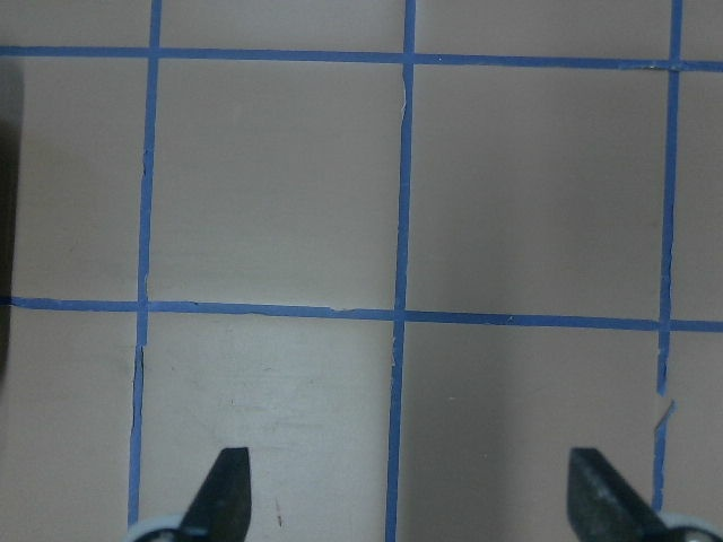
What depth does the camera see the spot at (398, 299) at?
48.3 cm
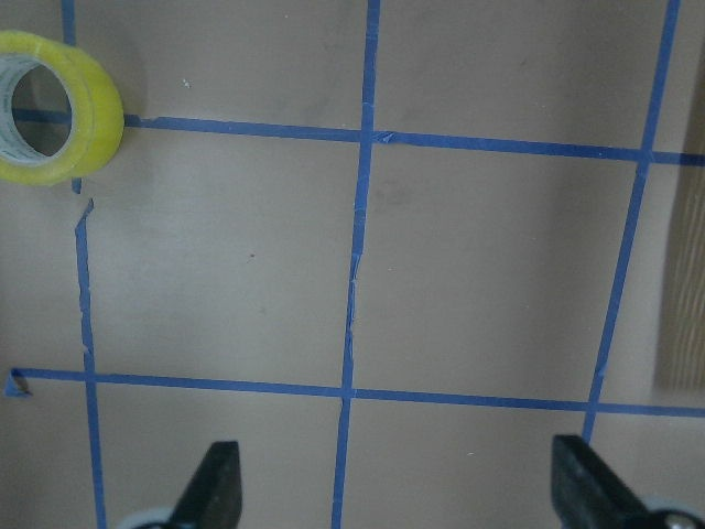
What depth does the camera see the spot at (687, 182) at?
44.4 cm
